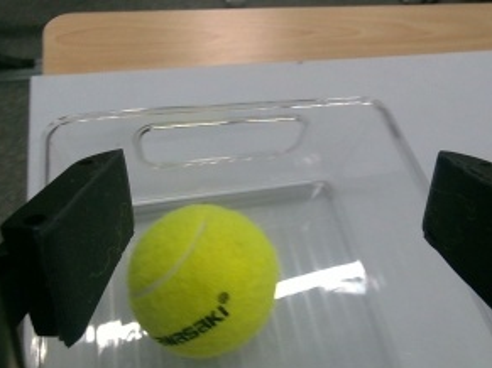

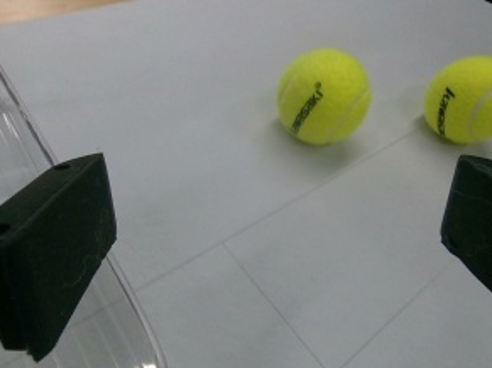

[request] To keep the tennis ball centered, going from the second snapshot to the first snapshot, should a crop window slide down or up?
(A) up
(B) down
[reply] (B) down
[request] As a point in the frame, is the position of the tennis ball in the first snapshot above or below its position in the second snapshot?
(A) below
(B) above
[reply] (A) below
